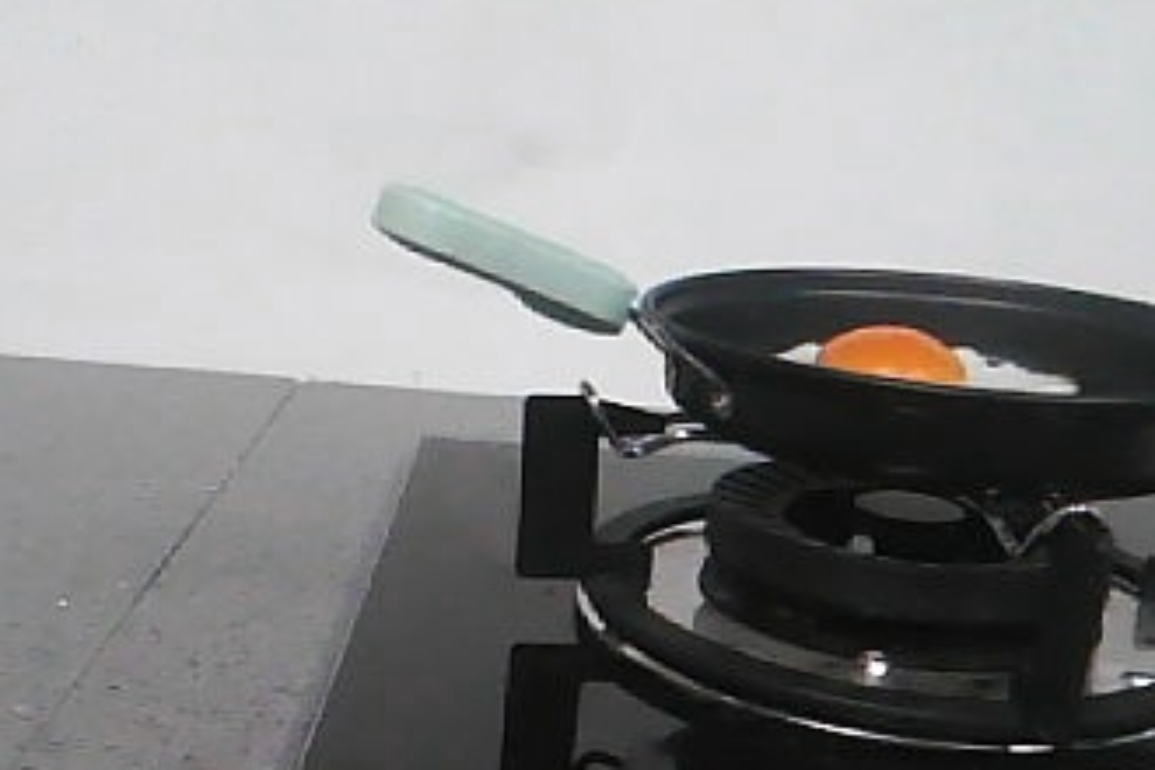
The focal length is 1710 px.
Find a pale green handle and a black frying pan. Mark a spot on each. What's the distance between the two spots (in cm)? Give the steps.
Pale green handle: at (498, 243), depth ≈ 37.9 cm
Black frying pan: at (988, 439), depth ≈ 38.0 cm
Gap in the image plane ≈ 11.7 cm
Depth gap = 38.0 − 37.9 = 0.1 cm
Straight-line distance = √(gap in the image plane² + depth gap²) = √(11.7² + 0.1²) = 11.7 cm
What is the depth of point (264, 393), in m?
0.704
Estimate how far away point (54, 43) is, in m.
0.684
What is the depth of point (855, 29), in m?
0.688
